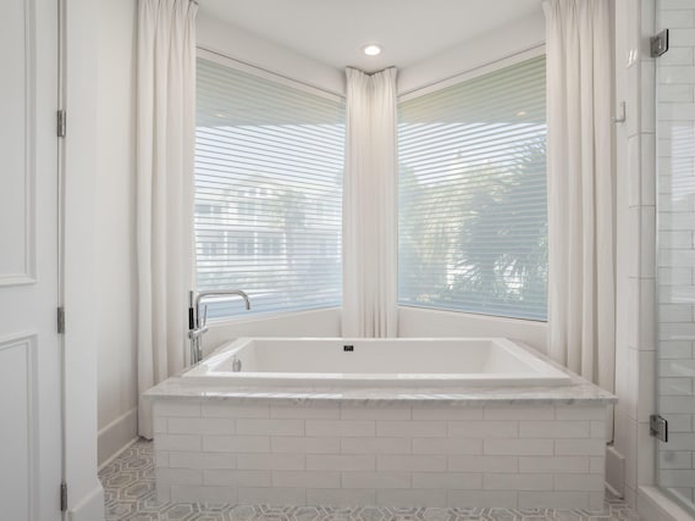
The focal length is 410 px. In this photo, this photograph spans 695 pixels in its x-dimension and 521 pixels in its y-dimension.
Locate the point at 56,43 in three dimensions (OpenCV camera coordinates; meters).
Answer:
(-0.98, -0.73, 1.41)

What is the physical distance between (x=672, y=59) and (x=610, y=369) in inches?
56.4

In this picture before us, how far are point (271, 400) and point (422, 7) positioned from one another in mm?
2434

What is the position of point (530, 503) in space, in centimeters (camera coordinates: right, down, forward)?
(75, 100, 168)

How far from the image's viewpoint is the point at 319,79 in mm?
3261

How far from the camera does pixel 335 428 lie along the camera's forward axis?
172 cm

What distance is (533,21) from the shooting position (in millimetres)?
2602

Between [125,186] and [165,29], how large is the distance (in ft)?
3.06

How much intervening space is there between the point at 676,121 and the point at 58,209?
7.65 feet

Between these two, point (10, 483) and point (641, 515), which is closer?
point (10, 483)

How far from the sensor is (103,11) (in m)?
2.13

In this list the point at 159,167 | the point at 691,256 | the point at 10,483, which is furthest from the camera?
the point at 159,167

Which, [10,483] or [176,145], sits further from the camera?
[176,145]

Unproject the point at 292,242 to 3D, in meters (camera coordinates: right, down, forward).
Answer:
(-0.42, -0.14, 3.20)

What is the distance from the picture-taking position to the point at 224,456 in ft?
5.74

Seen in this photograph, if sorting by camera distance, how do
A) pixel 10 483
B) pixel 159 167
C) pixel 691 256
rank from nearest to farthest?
pixel 10 483
pixel 691 256
pixel 159 167

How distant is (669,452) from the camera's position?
1626 mm

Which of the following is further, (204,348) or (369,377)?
(204,348)

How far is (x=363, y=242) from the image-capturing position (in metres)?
3.34

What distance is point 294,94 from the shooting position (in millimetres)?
3202

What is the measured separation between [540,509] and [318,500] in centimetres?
91

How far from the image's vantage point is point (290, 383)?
1842 mm

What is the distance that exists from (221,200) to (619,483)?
2.67m
